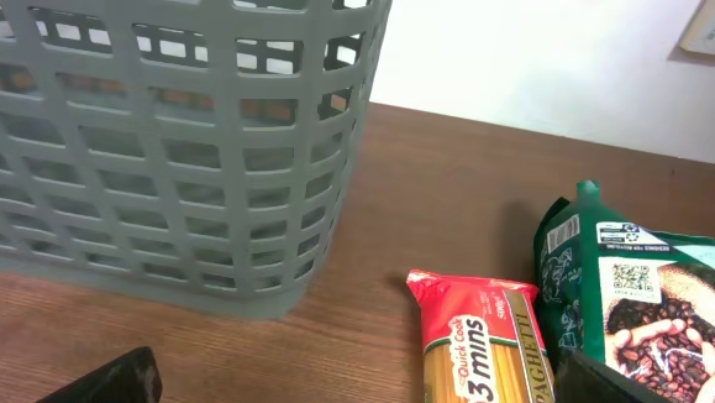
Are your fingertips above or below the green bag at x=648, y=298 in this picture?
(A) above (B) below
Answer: (B) below
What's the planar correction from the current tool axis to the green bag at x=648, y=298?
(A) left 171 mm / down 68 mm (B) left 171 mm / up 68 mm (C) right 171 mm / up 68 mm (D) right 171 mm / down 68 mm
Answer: (D) right 171 mm / down 68 mm
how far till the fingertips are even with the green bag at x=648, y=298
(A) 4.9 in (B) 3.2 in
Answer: (A) 4.9 in
